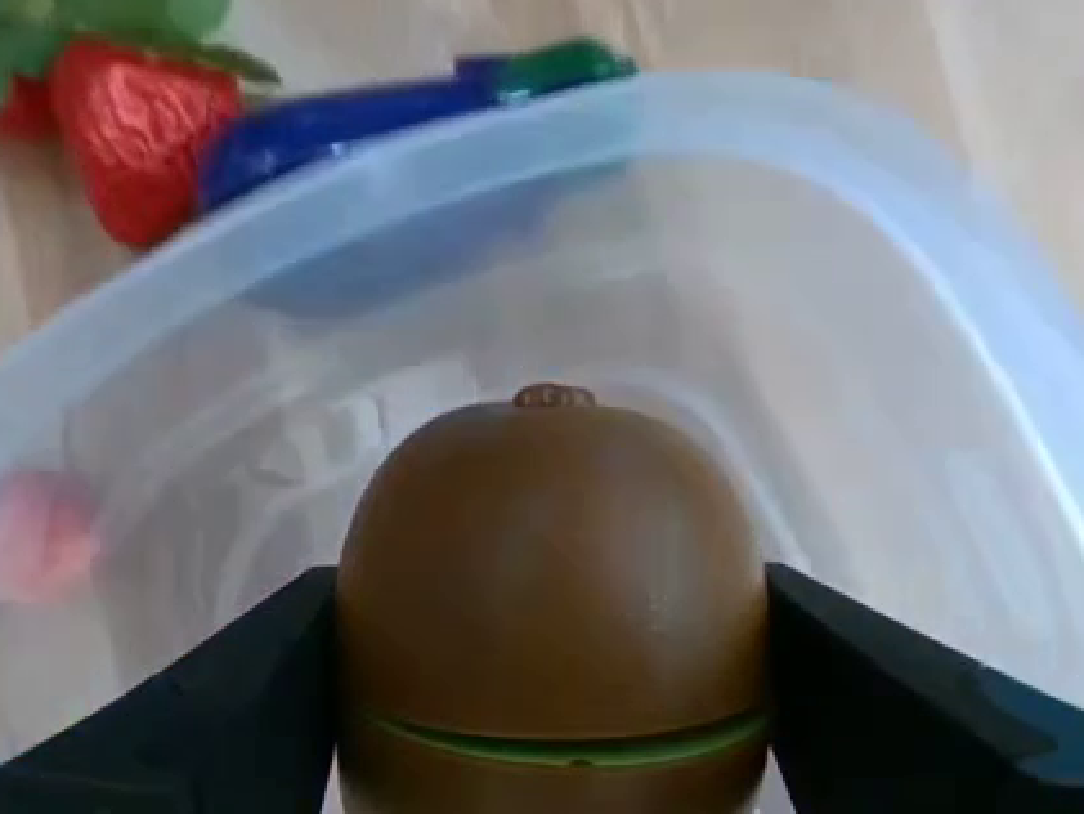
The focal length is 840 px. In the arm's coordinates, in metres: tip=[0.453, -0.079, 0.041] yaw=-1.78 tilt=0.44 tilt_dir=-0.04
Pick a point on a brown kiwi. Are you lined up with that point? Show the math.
Brown kiwi: pixel (554, 627)
Going straight down, the gripper lands at: (559, 604)
Error right in the image ≈ -0.001 m
Error up in the image ≈ 0.001 m
Image right, in the arm's axes = (cos(yaw), sin(yaw)) = (cos(-1.78), sin(-1.78)) = (-0.208, -0.978)
Image up, in the arm's axes = (-sin(yaw), cos(yaw)) = (0.978, -0.208)
Move = error right × image right + error up × image up = -0.001 × (-0.208, -0.978) + 0.001 × (0.978, -0.208) = (0.001, 0.001) m
Goal = tip + move = (0.453, -0.079) + (0.001, 0.001) = (0.454, -0.078) m
Distance to move = √(0.001² + 0.001²) = 0.001 m
Lined up (within 0.02 m)? 0.001 < 0.02, so yes
